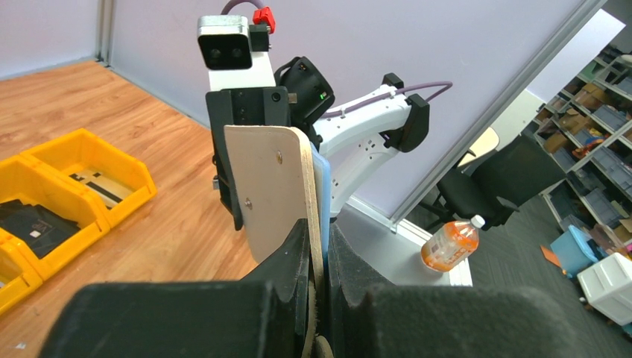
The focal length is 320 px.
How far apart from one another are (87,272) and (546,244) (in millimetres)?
4533

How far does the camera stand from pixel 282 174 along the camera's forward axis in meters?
0.145

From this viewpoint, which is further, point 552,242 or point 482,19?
point 552,242

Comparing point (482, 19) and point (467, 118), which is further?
point (467, 118)

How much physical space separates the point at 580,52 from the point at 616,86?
10.786 feet

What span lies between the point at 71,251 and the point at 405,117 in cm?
56.5

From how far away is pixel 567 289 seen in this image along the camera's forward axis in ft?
10.597

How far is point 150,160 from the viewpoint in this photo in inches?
29.20

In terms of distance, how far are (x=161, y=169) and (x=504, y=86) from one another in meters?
0.829

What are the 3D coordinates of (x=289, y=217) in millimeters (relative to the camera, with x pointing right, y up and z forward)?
(-15, -17, 155)

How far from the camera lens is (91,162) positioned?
2.101 feet

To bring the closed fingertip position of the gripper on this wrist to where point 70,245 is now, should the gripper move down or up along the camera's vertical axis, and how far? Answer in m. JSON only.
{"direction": "down", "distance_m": 0.079}

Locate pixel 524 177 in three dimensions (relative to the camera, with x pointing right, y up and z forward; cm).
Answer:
(149.1, 3.9, 234.9)

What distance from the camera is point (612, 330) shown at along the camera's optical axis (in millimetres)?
3033

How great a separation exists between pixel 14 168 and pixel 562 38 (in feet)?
3.463

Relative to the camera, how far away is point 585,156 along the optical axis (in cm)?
468.6

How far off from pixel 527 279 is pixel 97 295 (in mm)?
3645

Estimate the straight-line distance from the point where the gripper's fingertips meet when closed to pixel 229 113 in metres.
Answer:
0.166

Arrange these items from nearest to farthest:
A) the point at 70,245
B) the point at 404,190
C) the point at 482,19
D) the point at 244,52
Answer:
the point at 244,52 → the point at 70,245 → the point at 482,19 → the point at 404,190

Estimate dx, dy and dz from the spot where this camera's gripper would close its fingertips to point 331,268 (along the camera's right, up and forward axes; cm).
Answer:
(0.3, -0.5, -6.1)

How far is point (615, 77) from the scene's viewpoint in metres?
5.253

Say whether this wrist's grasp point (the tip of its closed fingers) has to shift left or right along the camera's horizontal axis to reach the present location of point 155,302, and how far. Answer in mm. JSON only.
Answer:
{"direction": "left", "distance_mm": 16}

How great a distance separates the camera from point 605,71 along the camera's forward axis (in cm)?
542.4

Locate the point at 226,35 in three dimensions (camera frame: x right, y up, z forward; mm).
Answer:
(-78, 120, 261)

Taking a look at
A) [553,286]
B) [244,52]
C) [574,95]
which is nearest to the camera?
[244,52]

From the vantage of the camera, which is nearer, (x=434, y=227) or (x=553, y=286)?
(x=434, y=227)

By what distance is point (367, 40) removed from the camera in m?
0.779
